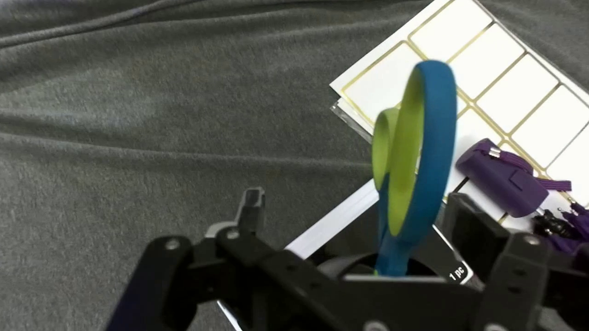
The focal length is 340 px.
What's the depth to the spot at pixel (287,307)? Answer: 0.084 meters
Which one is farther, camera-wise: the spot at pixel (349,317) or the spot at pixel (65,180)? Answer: The spot at pixel (65,180)
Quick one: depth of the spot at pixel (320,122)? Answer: 0.343 meters
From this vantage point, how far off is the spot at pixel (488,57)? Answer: 0.392 meters
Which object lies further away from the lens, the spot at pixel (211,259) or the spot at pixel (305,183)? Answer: The spot at pixel (305,183)
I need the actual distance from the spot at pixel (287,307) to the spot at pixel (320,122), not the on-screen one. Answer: 0.273 meters
